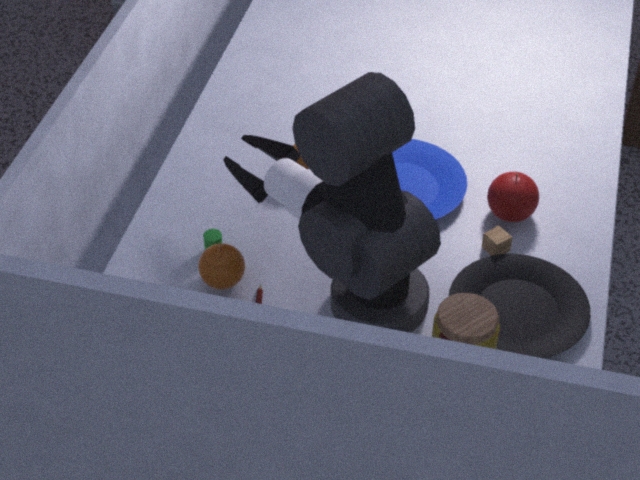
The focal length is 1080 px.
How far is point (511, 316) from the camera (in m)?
1.560
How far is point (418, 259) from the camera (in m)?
1.472
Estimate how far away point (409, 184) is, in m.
1.763
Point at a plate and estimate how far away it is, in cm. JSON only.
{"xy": [529, 302], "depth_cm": 157.9}
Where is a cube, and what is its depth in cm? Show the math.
Position in the image: (496, 241)
Edge pixels: (487, 232), (506, 251)
Size in pixels = sqrt((506 - 487)**2 + (251 - 232)**2) = 27 px
Actual size ~ 4.1 cm
Distance = focal length * actual size / size in pixels = 1080 * 4.1 / 27 = 164.0 cm
